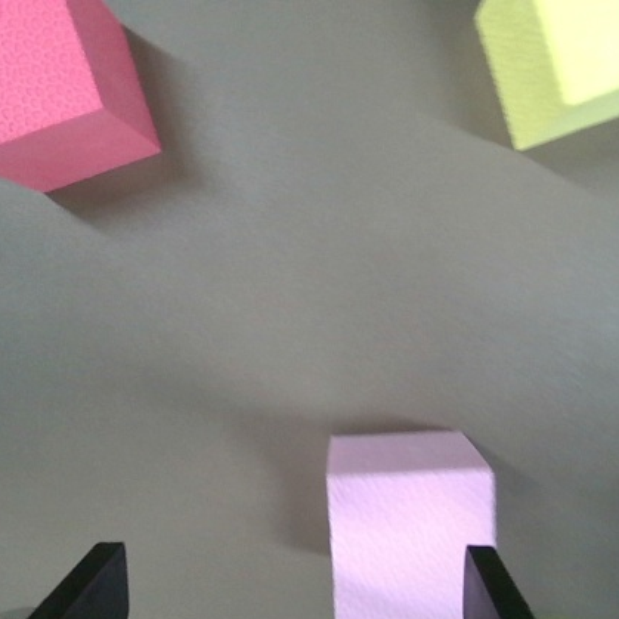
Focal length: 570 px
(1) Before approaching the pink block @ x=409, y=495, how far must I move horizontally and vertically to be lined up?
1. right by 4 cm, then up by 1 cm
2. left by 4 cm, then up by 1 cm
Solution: 1. right by 4 cm, then up by 1 cm
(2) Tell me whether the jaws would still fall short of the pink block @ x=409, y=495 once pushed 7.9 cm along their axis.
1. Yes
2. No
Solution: 2. No
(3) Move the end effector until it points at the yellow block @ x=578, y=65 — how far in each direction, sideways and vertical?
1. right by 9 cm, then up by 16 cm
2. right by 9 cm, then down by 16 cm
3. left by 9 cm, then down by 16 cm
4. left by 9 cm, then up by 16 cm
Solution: 1. right by 9 cm, then up by 16 cm
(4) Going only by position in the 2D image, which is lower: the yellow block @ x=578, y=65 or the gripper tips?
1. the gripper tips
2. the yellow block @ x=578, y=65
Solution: 1. the gripper tips
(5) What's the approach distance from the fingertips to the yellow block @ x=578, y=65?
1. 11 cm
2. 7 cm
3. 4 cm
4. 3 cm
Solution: 3. 4 cm
